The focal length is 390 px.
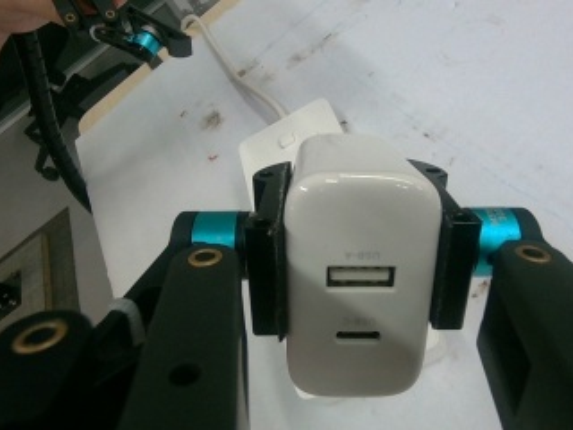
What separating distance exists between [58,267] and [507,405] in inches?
72.82

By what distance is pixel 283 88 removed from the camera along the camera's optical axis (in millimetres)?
396

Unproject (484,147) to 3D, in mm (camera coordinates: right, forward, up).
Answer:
(139, 262, 47)

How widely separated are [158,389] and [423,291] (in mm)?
61

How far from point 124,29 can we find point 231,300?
0.251 m

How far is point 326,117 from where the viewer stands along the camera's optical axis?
0.306 metres

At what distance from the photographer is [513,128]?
25.9cm

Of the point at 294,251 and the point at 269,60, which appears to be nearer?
the point at 294,251

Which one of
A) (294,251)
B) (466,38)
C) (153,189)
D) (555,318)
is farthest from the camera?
(153,189)

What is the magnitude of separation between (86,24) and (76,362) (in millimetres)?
261

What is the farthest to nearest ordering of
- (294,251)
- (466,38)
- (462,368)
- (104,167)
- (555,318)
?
(104,167), (466,38), (462,368), (294,251), (555,318)

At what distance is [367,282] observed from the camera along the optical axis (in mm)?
88

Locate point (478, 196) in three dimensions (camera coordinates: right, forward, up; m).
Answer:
(0.127, 0.247, 0.012)

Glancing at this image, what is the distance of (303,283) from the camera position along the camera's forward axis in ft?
0.294

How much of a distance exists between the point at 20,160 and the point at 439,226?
8.929ft

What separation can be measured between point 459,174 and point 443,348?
120mm

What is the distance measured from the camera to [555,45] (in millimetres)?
274

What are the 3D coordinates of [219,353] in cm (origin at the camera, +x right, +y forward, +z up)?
(-0.9, 5.5, -2.0)

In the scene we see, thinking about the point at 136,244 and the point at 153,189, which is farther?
the point at 153,189

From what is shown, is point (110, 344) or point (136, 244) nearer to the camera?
point (110, 344)

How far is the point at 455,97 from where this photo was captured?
0.293m

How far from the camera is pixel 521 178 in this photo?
239mm

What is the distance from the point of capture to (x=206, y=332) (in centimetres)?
6.0
